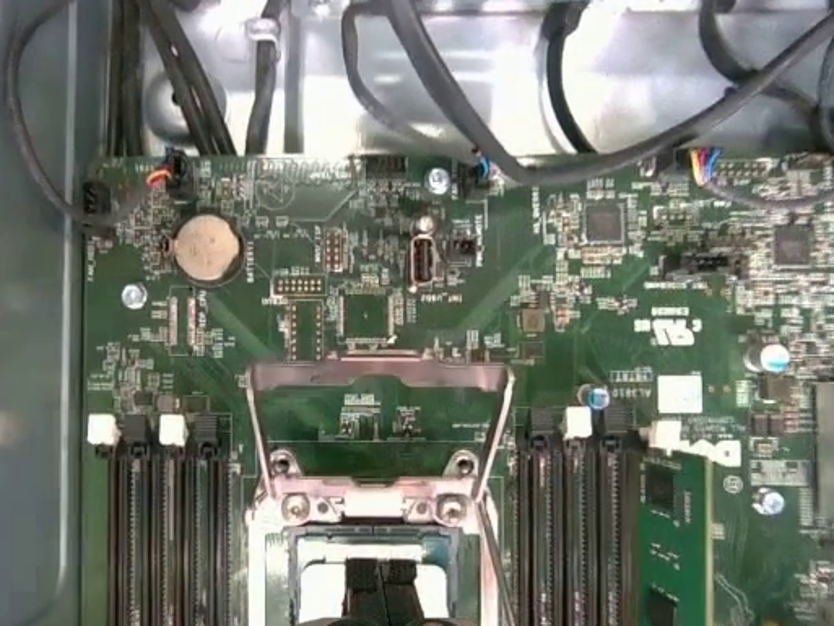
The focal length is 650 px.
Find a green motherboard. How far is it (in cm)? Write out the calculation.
Location: (625, 308)
Endpoints: (86, 427), (815, 427)
Size in pixels = 815 - 86 = 729 px
Physical size: about 21.7 cm
Depth = focal length * physical size / size in pixels = 650 * 21.7 / 729 = 19.3 cm
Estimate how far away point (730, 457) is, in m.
0.195
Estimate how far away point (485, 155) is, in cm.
17.2
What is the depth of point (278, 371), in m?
0.194
